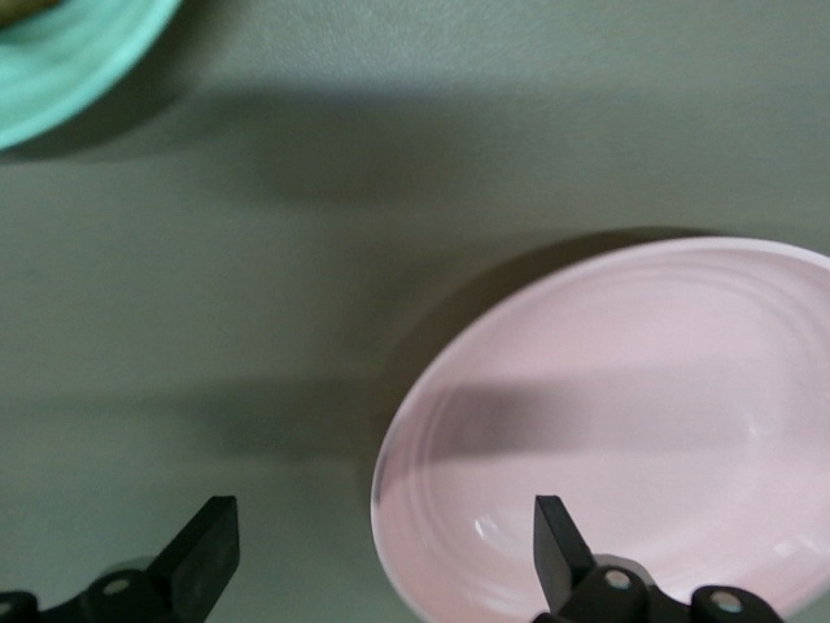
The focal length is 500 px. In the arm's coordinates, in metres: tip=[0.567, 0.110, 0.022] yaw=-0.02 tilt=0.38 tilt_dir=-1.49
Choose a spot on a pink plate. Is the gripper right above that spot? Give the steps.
Pink plate: at (646, 386)
Where the gripper would land: (387, 478)
Gap right in the picture ≈ 0.098 m
Gap up in the picture ≈ 0.021 m
Picture right, in the arm's axes = (cos(yaw), sin(yaw)) = (cos(-0.02), sin(-0.02)) = (1.000, -0.020)
Picture up, in the arm's axes = (-sin(yaw), cos(yaw)) = (0.020, 1.000)
Move = gap right * picture right + gap up * picture up = 0.098 * (1.000, -0.020) + 0.021 * (0.020, 1.000) = (0.098, 0.019) m
Target = tip + move = (0.567, 0.110) + (0.098, 0.019) = (0.665, 0.129) m
Distance to move = sqrt(0.098^2 + 0.019^2) = 0.100 m
Lined up (within 0.02 m)? 0.100 >= 0.02, so no
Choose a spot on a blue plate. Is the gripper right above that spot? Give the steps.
Blue plate: at (65, 55)
Where the gripper would land: (387, 478)
Gap right in the picture ≈ -0.078 m
Gap up in the picture ≈ 0.133 m
Picture right, in the arm's axes = (cos(yaw), sin(yaw)) = (cos(-0.02), sin(-0.02)) = (1.000, -0.020)
Picture up, in the arm's axes = (-sin(yaw), cos(yaw)) = (0.020, 1.000)
Move = gap right * picture right + gap up * picture up = -0.078 * (1.000, -0.020) + 0.133 * (0.020, 1.000) = (-0.075, 0.135) m
Target = tip + move = (0.567, 0.110) + (-0.075, 0.135) = (0.492, 0.245) m
Distance to move = sqrt((-0.075)^2 + 0.135^2) = 0.154 m
Lined up (within 0.02 m)? 0.154 >= 0.02, so no
